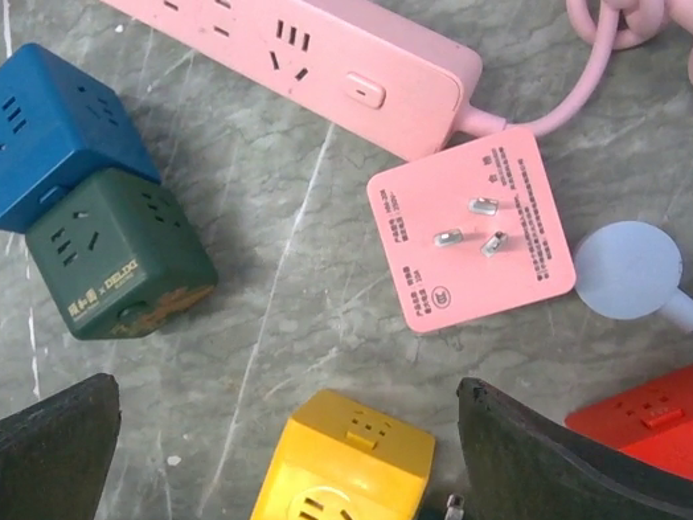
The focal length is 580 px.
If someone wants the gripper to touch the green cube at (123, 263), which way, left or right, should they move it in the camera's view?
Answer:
Left.
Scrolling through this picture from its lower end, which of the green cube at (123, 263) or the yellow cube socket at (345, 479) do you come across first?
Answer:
The yellow cube socket.
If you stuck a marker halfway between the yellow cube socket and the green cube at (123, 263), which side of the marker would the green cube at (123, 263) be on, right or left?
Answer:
Left.
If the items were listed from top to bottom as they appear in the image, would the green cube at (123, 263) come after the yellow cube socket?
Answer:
No.
